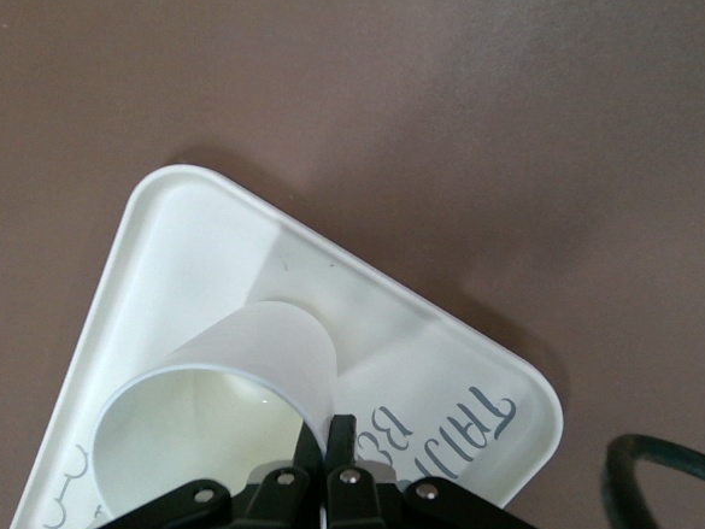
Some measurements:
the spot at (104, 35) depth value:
20.9 centimetres
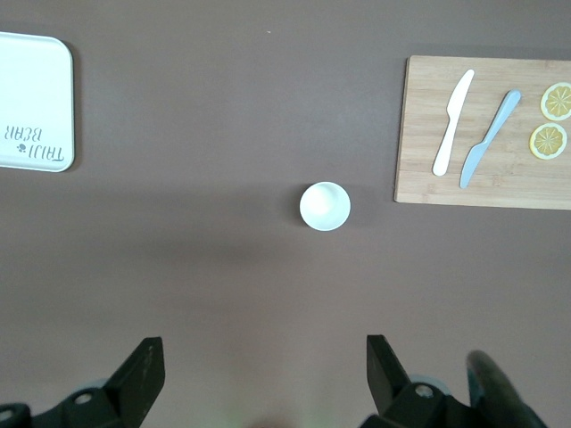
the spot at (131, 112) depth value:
58.9 centimetres
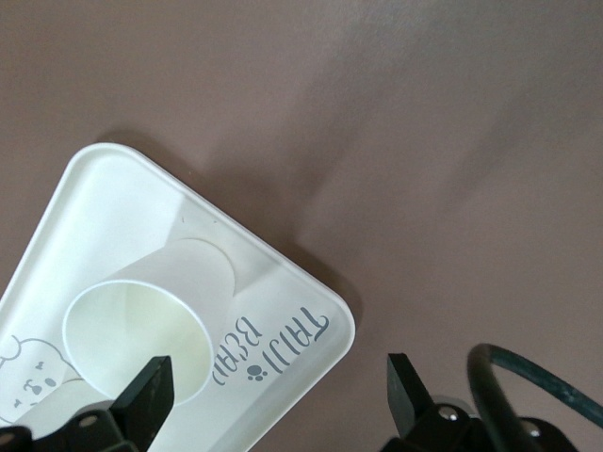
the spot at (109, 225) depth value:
24.8 centimetres
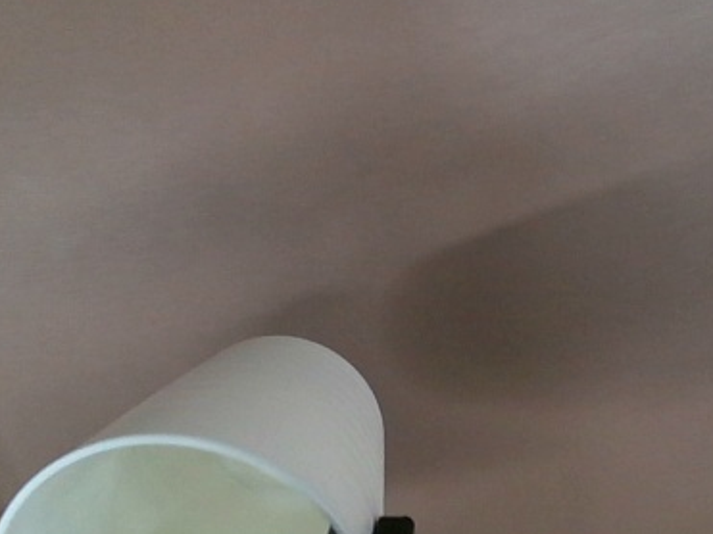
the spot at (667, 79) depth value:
22.7 centimetres
